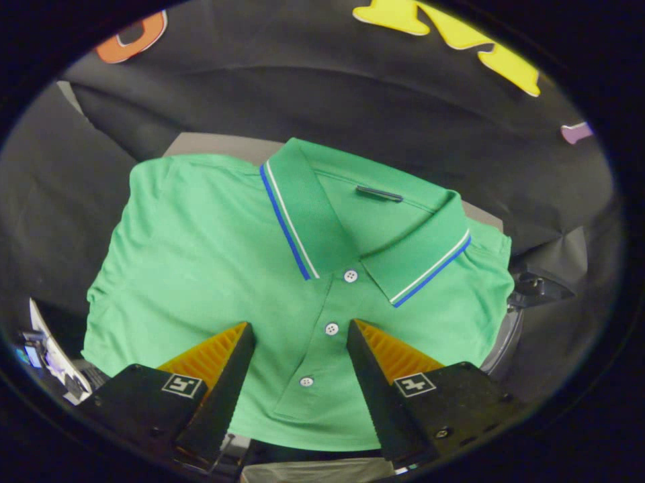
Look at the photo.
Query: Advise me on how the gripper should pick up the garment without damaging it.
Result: Pinch a fold of the fabric gently, keeping clear of the buttons, and lift it slowly.
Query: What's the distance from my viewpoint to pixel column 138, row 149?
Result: 0.550 m
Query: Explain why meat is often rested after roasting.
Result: Resting lets the juices settle back through the meat, so less is lost when it is carved.
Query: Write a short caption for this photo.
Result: Gripper poised over a folded polo shirt
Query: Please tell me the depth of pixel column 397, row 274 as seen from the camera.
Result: 0.134 m
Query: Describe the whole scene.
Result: A green shirt with blue and white stripes along its collar lies folded in front of a gripper with two black and yellow-orange jaws. Behind it is dark, wrinkled material with colourful shapes in orange, yellow and purple near the top. The round, wide-angle view leaves the corners of the image black.
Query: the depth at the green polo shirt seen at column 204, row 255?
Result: 0.132 m
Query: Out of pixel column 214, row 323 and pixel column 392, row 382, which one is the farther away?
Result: pixel column 214, row 323
